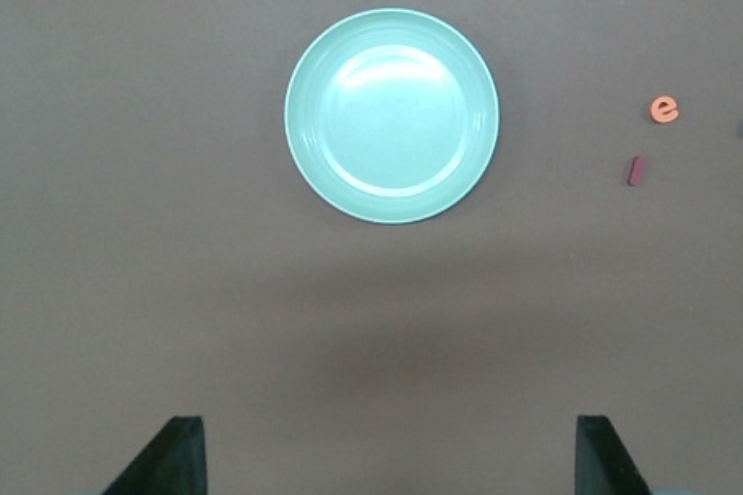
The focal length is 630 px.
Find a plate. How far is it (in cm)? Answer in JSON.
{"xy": [391, 99], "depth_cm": 59.8}
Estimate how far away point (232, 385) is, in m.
0.64
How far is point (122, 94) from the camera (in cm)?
59.9
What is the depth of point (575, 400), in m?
0.64
